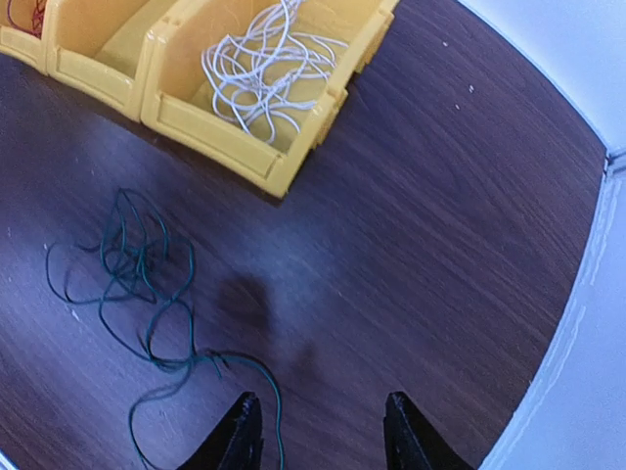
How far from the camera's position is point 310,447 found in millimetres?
215

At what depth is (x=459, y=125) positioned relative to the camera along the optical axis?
0.28 metres

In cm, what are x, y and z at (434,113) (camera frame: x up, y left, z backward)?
(11.1, -10.8, -28.1)

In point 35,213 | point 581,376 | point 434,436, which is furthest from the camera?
point 581,376

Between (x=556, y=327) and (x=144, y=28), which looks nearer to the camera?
(x=144, y=28)

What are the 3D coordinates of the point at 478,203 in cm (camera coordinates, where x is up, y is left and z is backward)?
(2.7, -14.4, -27.3)

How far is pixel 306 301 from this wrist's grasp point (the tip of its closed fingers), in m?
0.14

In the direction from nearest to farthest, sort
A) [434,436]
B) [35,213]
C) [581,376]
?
[434,436]
[35,213]
[581,376]

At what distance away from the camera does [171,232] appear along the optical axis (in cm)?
22.6

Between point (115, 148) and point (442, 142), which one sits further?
point (442, 142)

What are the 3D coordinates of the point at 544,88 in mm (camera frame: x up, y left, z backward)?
(182, -286, -324)

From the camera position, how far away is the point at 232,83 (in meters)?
0.25

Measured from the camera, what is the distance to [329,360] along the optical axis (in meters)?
0.23

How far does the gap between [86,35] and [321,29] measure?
0.712ft

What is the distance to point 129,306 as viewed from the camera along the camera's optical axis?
211 mm

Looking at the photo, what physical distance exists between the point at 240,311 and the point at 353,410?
0.11 meters

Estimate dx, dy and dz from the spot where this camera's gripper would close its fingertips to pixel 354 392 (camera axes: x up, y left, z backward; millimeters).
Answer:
(-64, -26, -136)

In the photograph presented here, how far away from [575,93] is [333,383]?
476mm

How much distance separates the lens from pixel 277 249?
23.7 centimetres

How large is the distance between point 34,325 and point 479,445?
0.40 meters

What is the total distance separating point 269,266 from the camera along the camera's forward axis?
9.21 inches

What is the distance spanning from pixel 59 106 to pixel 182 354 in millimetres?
246

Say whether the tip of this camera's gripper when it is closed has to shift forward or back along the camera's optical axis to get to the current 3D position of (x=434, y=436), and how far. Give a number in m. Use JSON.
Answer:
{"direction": "back", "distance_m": 0.027}

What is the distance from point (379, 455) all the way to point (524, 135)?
34.1 cm

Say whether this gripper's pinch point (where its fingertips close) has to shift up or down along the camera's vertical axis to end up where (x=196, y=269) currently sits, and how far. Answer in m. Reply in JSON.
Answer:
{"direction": "up", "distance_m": 0.028}

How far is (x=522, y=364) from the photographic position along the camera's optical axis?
0.840 ft

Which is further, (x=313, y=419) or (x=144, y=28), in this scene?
(x=144, y=28)
